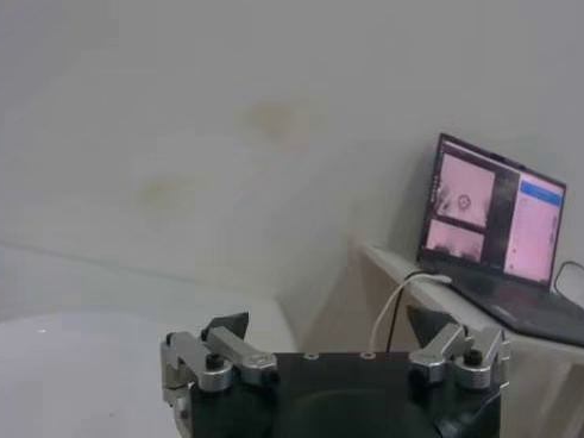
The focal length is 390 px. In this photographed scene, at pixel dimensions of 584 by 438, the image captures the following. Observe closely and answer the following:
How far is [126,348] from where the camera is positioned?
45.8 centimetres

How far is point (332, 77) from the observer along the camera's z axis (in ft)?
2.360

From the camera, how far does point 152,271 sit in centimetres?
70.4

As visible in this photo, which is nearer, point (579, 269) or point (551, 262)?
point (551, 262)

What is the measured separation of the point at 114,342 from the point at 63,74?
42.3cm

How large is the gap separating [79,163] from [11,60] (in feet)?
0.553

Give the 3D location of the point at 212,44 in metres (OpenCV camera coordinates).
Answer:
(-0.131, -0.288, 0.660)

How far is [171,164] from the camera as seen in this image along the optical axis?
68.3cm

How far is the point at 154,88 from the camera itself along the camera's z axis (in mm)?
652

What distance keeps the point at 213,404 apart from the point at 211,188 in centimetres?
59.4

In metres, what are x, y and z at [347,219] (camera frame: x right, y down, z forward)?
(0.113, 0.001, 0.784)

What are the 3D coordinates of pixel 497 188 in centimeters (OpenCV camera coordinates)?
(42.6, -6.3, 78.7)

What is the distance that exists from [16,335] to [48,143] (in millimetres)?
339

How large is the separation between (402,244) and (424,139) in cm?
22.2

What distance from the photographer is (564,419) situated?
78.5cm

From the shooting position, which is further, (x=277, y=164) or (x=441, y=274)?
(x=277, y=164)

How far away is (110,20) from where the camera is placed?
24.31 inches

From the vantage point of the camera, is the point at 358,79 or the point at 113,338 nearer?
the point at 113,338

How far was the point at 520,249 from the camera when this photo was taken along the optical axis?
31.41 inches

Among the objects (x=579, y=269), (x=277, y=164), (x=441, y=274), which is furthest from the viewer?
(x=579, y=269)

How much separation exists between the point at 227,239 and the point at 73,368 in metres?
0.359

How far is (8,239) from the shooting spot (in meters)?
0.638

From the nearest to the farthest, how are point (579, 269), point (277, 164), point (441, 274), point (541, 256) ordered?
point (441, 274)
point (277, 164)
point (541, 256)
point (579, 269)
